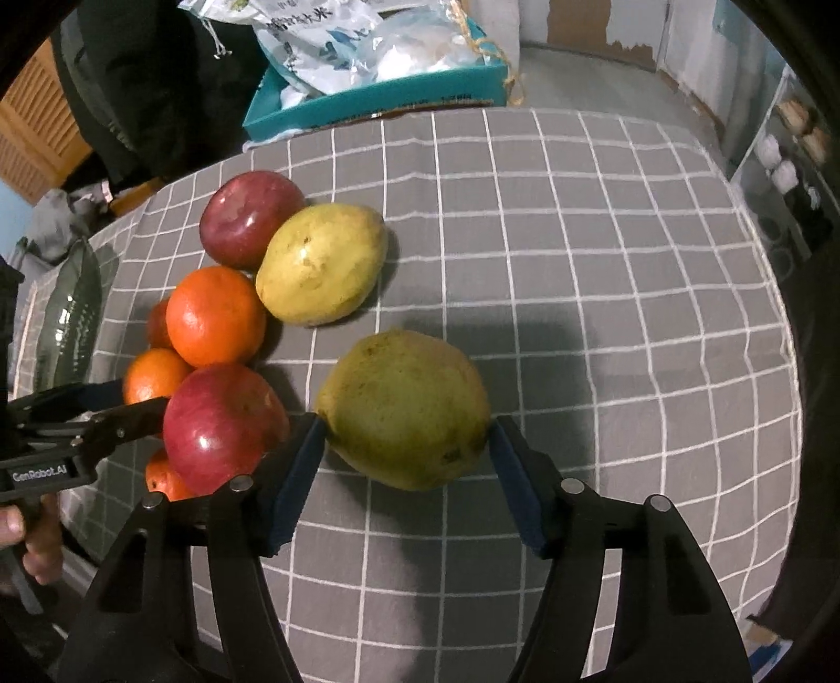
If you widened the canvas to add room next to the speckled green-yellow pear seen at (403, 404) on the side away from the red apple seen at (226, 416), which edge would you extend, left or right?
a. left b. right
b
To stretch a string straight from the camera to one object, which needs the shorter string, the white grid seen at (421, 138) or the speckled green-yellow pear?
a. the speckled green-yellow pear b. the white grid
a
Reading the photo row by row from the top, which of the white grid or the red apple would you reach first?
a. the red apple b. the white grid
b
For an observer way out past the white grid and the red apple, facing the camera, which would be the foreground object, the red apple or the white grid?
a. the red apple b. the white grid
b
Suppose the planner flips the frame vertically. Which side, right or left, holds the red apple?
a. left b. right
a
